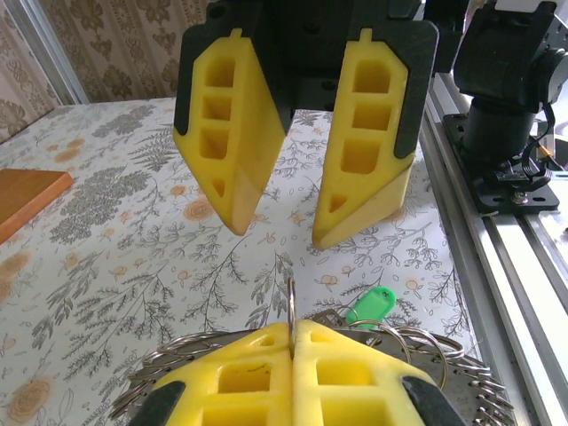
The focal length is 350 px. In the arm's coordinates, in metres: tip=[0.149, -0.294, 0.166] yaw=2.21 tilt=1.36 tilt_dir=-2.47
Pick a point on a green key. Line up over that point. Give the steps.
Green key: pixel (371, 306)
Going straight down, the gripper lands: below the picture
Error right in the picture ≈ 0.041 m
Error up in the picture ≈ 0.113 m
Picture right, in the arm's axes = (cos(yaw), sin(yaw)) = (cos(2.21), sin(2.21)) = (-0.597, 0.803)
Picture up, in the arm's axes = (-sin(yaw), cos(yaw)) = (-0.803, -0.597)
Move = error right × picture right + error up × picture up = 0.041 × (-0.597, 0.803) + 0.113 × (-0.803, -0.597) = (-0.115, -0.035) m
Goal = tip + move = (0.149, -0.294) + (-0.115, -0.035) = (0.034, -0.329) m
Distance to move = √((-0.115)² + (-0.035)²) = 0.120 m
Lined up to begin with (within 0.02 m)? 0.120 ≥ 0.02, so no
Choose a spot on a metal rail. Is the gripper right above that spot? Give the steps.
Metal rail: pixel (497, 266)
Going straight down, the gripper lands: below the picture
Error right in the picture ≈ 0.150 m
Error up in the picture ≈ 0.144 m
Picture right, in the arm's axes = (cos(yaw), sin(yaw)) = (cos(2.21), sin(2.21)) = (-0.597, 0.803)
Picture up, in the arm's axes = (-sin(yaw), cos(yaw)) = (-0.803, -0.597)
Move = error right × picture right + error up × picture up = 0.150 × (-0.597, 0.803) + 0.144 × (-0.803, -0.597) = (-0.205, 0.034) m
Goal = tip + move = (0.149, -0.294) + (-0.205, 0.034) = (-0.056, -0.260) m
Distance to move = √((-0.205)² + 0.034²) = 0.208 m
Lined up (within 0.02 m)? 0.208 ≥ 0.02, so no
